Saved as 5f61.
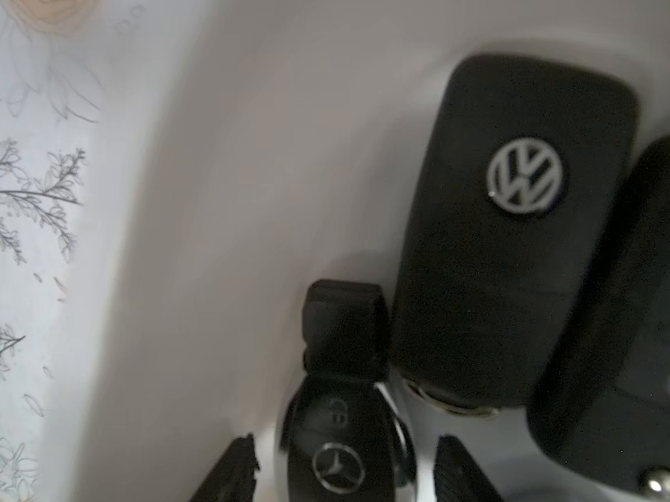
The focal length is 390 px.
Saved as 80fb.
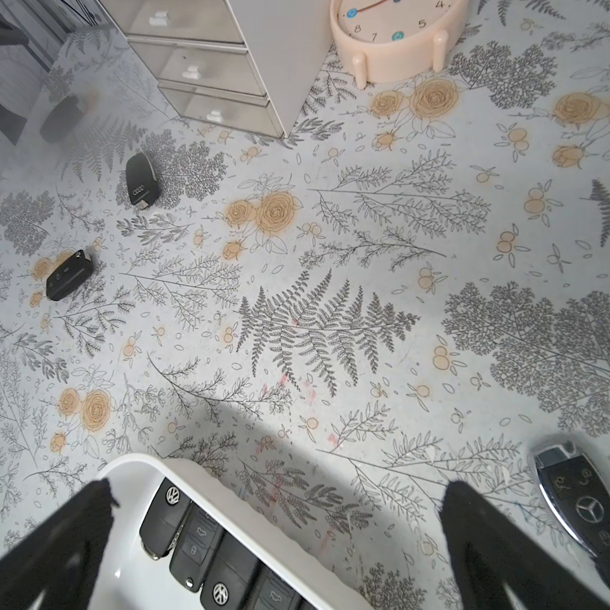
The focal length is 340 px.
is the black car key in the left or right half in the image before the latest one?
right
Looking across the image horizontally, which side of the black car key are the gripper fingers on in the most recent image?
right
